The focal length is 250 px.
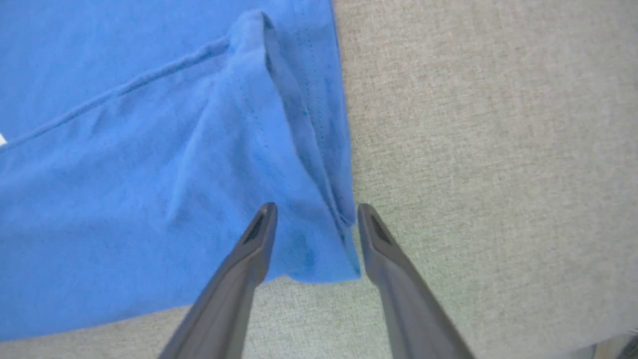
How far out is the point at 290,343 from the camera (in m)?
0.119

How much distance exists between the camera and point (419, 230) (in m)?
0.115

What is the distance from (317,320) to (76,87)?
6.62 inches

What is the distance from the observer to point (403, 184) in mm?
115

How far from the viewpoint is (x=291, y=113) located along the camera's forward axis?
109 mm

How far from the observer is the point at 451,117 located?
0.115 metres

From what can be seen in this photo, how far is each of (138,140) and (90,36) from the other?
64mm

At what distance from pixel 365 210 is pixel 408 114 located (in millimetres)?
52

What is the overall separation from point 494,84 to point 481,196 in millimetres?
55

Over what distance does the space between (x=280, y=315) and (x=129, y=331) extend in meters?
0.077

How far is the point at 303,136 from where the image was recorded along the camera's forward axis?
0.356 ft

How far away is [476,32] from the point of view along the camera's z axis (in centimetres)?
11.7

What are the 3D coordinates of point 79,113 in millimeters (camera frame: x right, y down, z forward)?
(-121, -43, 119)

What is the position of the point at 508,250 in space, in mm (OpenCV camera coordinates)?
(89, 25, 114)

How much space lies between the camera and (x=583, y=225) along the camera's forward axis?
113mm

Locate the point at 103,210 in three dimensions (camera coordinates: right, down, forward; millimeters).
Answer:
(-106, 6, 117)

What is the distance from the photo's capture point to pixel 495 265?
4.50 inches

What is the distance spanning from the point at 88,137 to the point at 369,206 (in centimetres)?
14.2
